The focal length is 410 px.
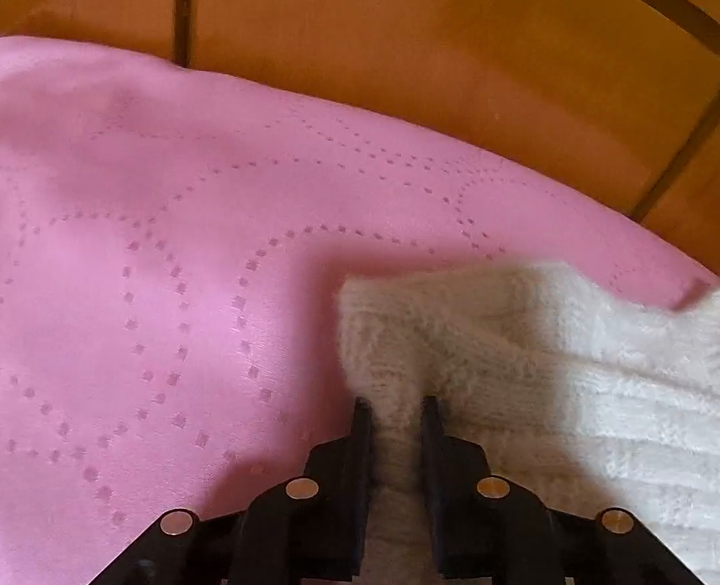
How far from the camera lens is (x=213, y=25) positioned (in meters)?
0.263

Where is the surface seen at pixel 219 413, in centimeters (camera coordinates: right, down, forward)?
(-4.4, 3.7, 11.7)

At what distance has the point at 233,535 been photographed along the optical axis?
69mm

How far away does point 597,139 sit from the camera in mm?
256

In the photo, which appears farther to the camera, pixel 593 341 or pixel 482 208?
pixel 482 208

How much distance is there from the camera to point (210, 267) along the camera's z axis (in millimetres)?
152

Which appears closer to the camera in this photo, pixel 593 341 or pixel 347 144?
pixel 593 341

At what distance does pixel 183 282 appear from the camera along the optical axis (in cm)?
14.5

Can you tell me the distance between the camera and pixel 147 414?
0.111 metres

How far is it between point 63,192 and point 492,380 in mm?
212

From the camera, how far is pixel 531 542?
57 millimetres

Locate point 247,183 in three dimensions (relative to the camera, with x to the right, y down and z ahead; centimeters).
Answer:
(-5.5, -5.3, 18.9)

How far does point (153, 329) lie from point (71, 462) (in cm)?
5.5

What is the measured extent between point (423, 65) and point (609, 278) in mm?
192

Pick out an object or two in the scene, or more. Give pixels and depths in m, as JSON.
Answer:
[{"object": "sweater", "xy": [627, 419], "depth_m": 0.122}]

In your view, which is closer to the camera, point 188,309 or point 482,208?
point 188,309

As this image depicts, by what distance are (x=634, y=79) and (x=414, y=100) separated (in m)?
0.166

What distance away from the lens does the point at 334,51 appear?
26.6 cm
